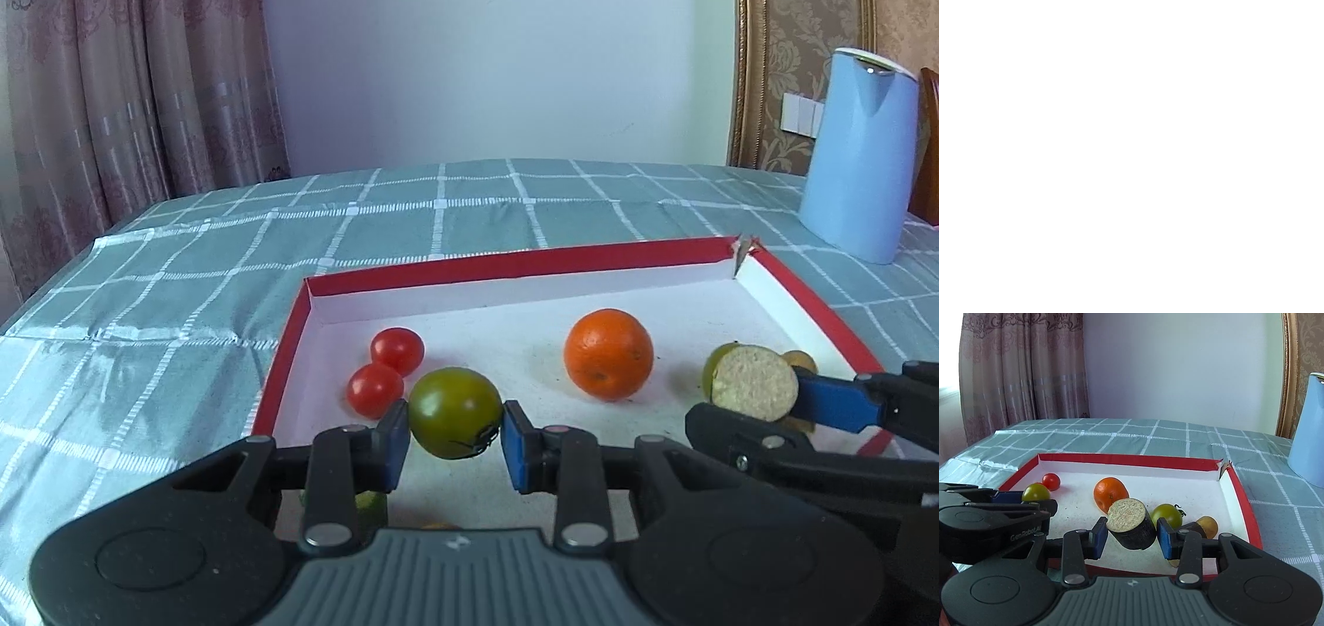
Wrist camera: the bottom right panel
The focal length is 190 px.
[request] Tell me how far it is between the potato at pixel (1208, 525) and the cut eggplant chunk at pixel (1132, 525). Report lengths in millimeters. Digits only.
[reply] 97
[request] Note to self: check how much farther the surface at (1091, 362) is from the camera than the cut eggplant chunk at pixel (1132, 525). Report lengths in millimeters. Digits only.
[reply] 1057
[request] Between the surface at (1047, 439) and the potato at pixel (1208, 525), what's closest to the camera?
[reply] potato at pixel (1208, 525)
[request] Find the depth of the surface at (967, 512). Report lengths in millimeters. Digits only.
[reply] 85
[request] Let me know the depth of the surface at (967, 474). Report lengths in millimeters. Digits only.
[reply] 331
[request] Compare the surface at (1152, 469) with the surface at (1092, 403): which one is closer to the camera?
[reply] surface at (1152, 469)
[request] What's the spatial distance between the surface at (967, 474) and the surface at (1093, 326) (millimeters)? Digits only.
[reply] 1209
